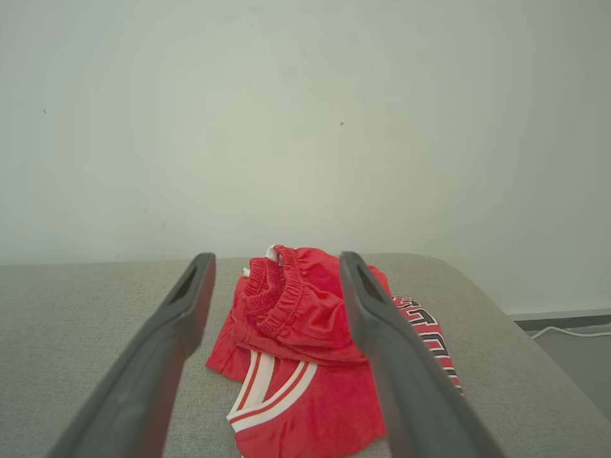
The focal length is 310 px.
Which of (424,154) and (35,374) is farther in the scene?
(424,154)

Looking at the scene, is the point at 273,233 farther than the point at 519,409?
Yes

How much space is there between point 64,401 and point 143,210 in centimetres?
44.3

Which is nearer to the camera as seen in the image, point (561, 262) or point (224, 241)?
point (224, 241)

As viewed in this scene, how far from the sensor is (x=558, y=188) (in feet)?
2.35

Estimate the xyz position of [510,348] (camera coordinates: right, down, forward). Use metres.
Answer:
(0.230, 0.134, 0.358)

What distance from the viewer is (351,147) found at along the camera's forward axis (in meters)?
0.63

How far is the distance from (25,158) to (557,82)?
106.1cm

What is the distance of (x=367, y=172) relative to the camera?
2.149ft

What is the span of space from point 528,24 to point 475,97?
15.2 centimetres

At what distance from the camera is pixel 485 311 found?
418 mm

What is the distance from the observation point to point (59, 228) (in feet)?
2.07

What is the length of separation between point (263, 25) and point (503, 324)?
1.921ft

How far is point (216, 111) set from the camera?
0.58 metres

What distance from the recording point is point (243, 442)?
220 mm

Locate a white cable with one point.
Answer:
(597,334)

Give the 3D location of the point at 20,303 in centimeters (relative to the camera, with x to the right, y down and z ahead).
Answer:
(-37.3, 9.7, 37.8)

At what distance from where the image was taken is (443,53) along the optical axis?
1.914ft
